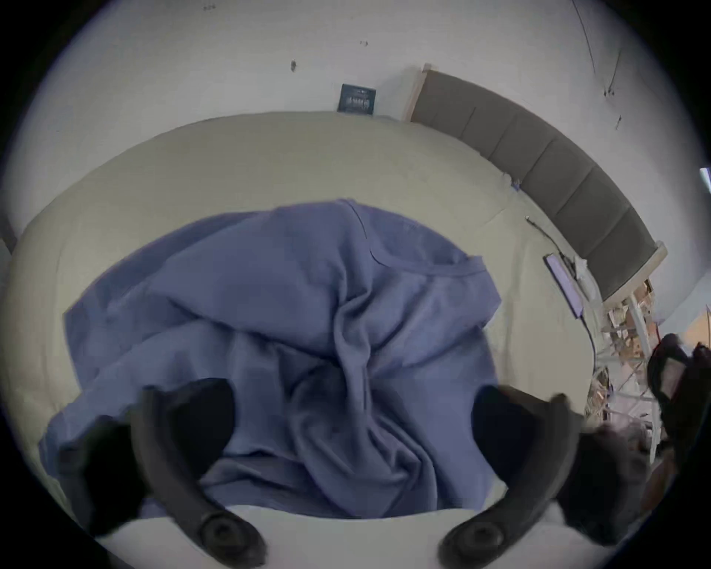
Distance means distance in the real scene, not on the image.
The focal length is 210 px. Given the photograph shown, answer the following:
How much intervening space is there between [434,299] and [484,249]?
17.6cm

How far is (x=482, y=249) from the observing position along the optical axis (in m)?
0.258

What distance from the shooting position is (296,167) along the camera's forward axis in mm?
262

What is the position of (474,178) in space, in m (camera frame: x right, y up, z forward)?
(0.293, 0.263, 0.421)

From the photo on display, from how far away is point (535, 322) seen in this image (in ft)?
0.694

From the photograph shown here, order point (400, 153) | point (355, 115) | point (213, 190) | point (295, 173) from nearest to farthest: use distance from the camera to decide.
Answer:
1. point (213, 190)
2. point (295, 173)
3. point (400, 153)
4. point (355, 115)

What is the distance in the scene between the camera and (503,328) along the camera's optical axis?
19.0cm

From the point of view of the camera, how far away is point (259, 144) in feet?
0.993

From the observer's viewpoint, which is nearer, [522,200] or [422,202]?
[422,202]

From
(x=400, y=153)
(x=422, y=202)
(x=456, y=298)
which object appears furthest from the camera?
(x=400, y=153)

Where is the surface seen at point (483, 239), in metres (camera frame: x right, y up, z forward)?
(0.190, 0.069, 0.273)

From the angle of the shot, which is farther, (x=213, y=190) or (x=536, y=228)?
(x=536, y=228)

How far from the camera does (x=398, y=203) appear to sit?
0.260 metres

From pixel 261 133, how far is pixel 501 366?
1.833 feet

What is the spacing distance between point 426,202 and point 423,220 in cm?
5.0

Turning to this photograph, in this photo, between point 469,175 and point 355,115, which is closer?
point 469,175

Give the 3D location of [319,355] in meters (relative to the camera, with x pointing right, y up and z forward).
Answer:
(-0.023, -0.043, 0.122)

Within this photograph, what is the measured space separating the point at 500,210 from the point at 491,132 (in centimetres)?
45.2

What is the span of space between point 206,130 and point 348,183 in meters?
0.456

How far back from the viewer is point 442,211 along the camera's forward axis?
0.282 metres

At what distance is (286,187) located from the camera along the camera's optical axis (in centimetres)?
22.9

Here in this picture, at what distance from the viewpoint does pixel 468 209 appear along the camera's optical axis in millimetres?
312

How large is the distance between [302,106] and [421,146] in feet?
1.738
